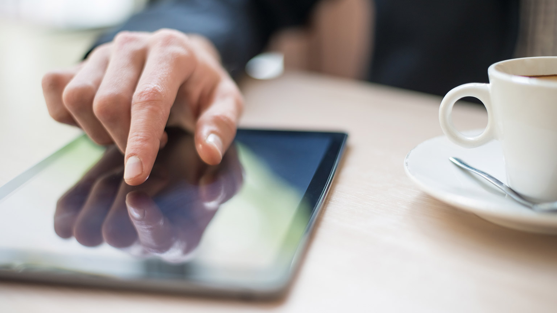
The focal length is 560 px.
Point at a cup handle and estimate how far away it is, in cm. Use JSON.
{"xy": [448, 114], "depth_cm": 33.1}
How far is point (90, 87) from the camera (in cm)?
39.2
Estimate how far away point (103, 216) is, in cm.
31.7
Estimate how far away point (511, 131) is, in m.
0.307
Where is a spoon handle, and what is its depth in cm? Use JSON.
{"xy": [493, 181], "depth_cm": 32.2}
